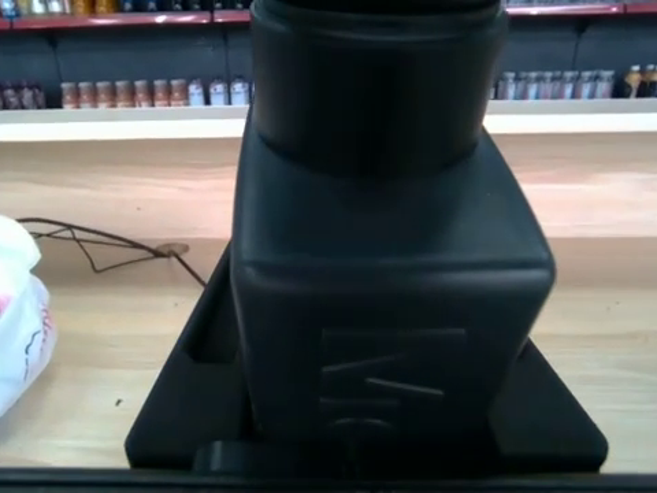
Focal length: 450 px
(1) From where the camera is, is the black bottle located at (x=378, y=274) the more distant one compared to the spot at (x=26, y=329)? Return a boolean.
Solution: false
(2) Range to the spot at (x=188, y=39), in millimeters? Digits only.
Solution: 1780
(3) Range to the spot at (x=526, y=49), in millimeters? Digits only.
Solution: 1784
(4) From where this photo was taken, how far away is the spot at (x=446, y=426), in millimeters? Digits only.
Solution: 69
